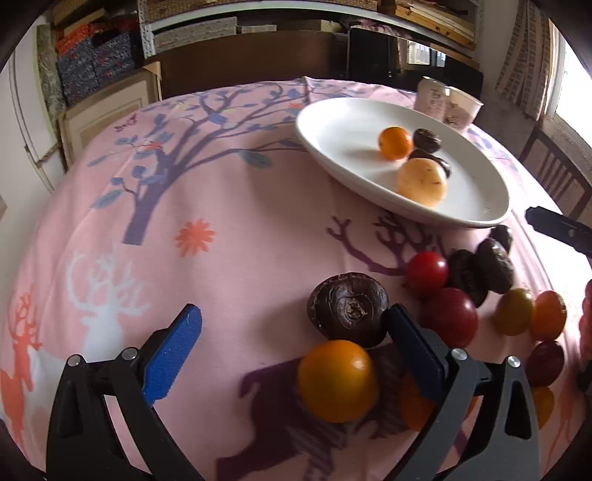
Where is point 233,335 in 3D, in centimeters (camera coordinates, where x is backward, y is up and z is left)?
(-11.8, -5.2, 3.3)

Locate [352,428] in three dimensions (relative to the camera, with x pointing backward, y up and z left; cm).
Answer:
(-8.7, -9.7, -3.1)

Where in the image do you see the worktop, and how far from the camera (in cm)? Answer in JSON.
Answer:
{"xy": [237, 207], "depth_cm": 17.7}

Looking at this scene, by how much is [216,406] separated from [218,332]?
0.04 metres

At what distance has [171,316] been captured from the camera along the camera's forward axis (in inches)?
4.82

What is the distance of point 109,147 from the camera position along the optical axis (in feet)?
0.89

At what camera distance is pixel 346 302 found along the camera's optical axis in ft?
0.36

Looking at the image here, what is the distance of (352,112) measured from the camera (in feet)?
0.90

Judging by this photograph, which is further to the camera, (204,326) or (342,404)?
(204,326)

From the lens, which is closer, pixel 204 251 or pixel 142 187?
pixel 204 251

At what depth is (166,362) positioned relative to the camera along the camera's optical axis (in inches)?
2.75

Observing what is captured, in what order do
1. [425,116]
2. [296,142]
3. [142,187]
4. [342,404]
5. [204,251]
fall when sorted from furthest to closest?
[425,116], [296,142], [142,187], [204,251], [342,404]

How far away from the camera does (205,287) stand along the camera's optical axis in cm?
13.5

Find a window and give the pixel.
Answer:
[572, 81]

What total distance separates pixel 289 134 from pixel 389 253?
0.20 meters

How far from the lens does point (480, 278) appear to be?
0.380ft

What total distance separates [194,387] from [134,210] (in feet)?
0.55

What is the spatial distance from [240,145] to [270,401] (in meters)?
0.24

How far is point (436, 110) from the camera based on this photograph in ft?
0.96
